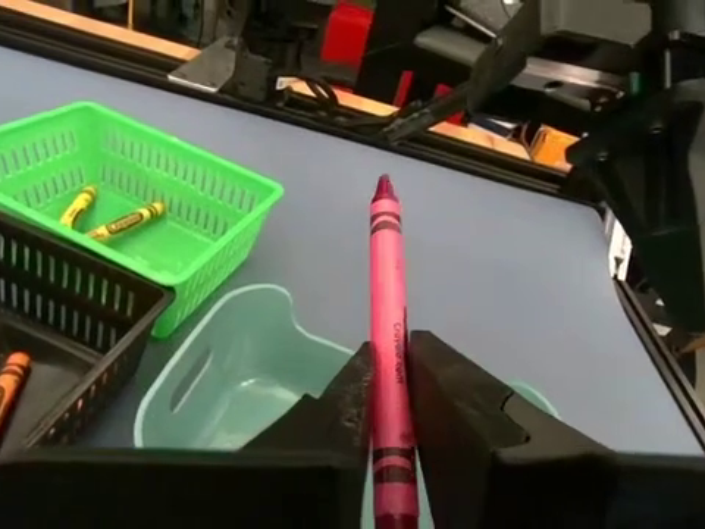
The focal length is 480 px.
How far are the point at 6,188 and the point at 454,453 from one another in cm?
29.8

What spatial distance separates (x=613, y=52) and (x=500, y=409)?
0.444 feet

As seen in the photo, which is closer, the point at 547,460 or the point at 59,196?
the point at 547,460

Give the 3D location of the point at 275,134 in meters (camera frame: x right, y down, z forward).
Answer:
(-0.075, -0.125, 0.455)

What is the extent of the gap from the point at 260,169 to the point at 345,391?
1.155 ft

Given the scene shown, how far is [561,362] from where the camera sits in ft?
1.069

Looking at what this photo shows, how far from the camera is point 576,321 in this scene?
0.368m

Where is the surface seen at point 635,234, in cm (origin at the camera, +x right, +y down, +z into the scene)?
(10.3, -1.1, 17.6)

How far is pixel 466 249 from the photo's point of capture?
398 mm

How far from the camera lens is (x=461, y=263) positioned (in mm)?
380

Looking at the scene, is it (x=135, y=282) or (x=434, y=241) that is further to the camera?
(x=434, y=241)

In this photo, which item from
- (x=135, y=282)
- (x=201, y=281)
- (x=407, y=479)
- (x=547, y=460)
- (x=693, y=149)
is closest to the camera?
(x=547, y=460)

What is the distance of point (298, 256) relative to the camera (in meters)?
0.330

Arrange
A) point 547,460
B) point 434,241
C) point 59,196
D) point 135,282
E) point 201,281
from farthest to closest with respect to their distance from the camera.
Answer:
point 434,241 → point 59,196 → point 201,281 → point 135,282 → point 547,460

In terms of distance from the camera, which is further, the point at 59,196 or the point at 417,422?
the point at 59,196

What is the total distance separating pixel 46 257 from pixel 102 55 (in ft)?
1.199

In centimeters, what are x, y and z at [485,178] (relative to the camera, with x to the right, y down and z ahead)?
(13.9, -9.0, 50.7)

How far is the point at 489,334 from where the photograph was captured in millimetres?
325

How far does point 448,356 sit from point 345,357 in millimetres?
138

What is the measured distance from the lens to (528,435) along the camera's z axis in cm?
6.1

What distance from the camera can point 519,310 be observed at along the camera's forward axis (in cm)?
35.6

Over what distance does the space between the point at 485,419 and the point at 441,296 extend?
281 mm

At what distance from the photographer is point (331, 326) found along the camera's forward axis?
0.946 feet
